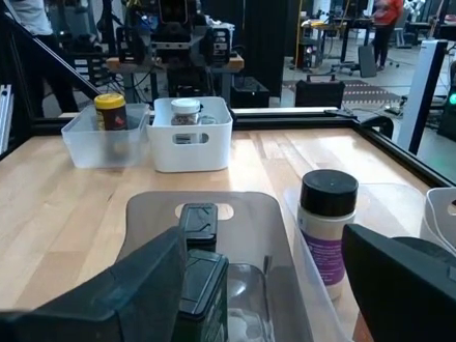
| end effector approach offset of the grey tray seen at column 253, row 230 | 20.2 centimetres |
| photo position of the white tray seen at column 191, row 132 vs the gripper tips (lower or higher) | higher |
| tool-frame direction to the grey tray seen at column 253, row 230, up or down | down |
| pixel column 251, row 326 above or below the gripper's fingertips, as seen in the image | below |
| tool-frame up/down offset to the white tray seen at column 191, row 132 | 4.6 centimetres down |
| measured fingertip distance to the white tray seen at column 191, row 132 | 42.8 centimetres |
